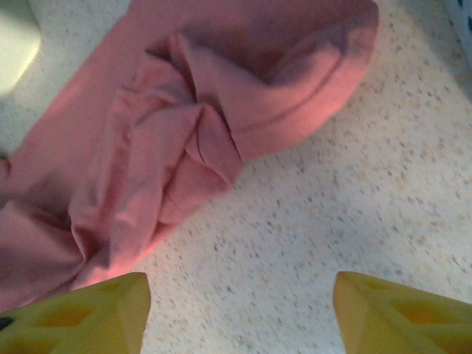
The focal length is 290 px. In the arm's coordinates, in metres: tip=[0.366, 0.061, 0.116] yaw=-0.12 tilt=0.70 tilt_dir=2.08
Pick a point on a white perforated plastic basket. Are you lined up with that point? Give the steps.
White perforated plastic basket: at (461, 23)
Where the gripper would land, going straight down: (312, 245)
Error right in the picture ≈ 0.083 m
Error up in the picture ≈ 0.118 m
Picture right, in the arm's axes = (cos(yaw), sin(yaw)) = (cos(-0.12), sin(-0.12)) = (0.993, -0.120)
Picture up, in the arm's axes = (-sin(yaw), cos(yaw)) = (0.120, 0.993)
Move = error right · picture right + error up · picture up = 0.083 · (0.993, -0.120) + 0.118 · (0.120, 0.993) = (0.097, 0.107) m
Target = tip + move = (0.366, 0.061) + (0.097, 0.107) = (0.463, 0.168) m
Length of the move = √(0.097² + 0.107²) = 0.144 m
Lined up (within 0.02 m)? 0.144 ≥ 0.02, so no
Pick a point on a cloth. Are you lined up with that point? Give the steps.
Cloth: at (194, 88)
Where the gripper would land, going straight down: (312, 245)
Error right in the picture ≈ -0.071 m
Error up in the picture ≈ 0.107 m
Picture right, in the arm's axes = (cos(yaw), sin(yaw)) = (cos(-0.12), sin(-0.12)) = (0.993, -0.120)
Picture up, in the arm's axes = (-sin(yaw), cos(yaw)) = (0.120, 0.993)
Move = error right · picture right + error up · picture up = -0.071 · (0.993, -0.120) + 0.107 · (0.120, 0.993) = (-0.058, 0.115) m
Target = tip + move = (0.366, 0.061) + (-0.058, 0.115) = (0.308, 0.176) m
Length of the move = √((-0.058)² + 0.115²) = 0.129 m
Lined up (within 0.02 m)? 0.129 ≥ 0.02, so no
